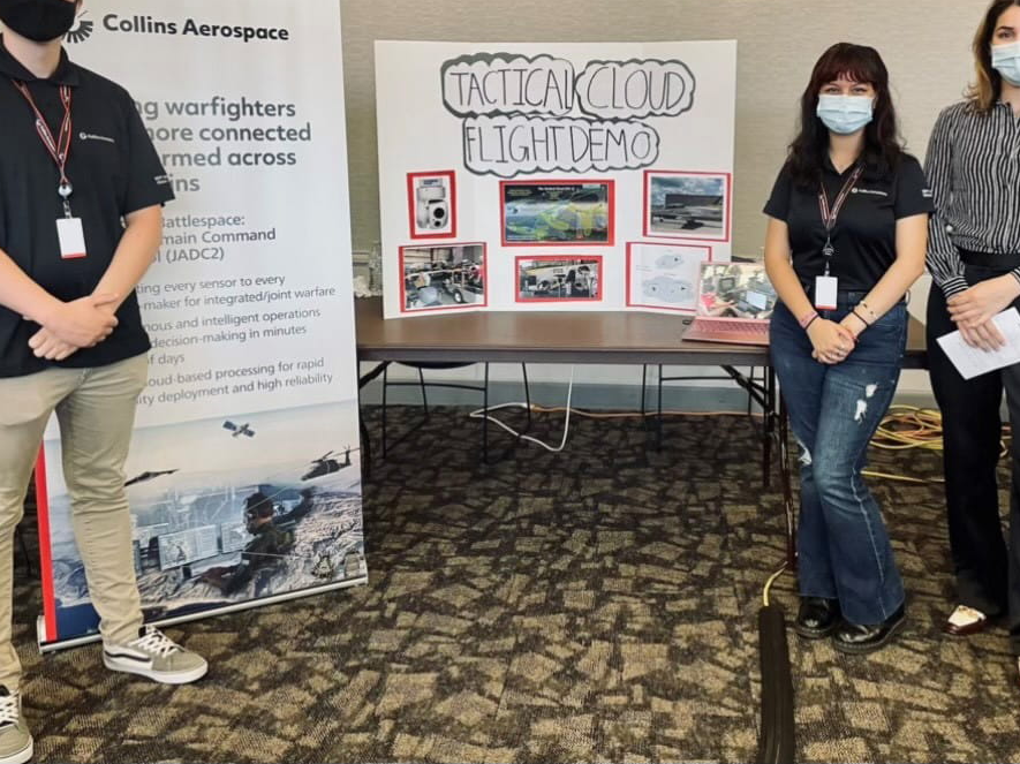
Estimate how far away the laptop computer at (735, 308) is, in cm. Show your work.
Opposite edges: (683, 338), (762, 264)
Actual size ≈ 37.0 cm
Size in pixels = sqrt((762 - 683)^2 + (338 - 264)^2) = 108 px
Focal length ≈ 860 px
Distance = focal length * actual size / size in pixels = 860 * 37.0 / 108 = 294.6 cm
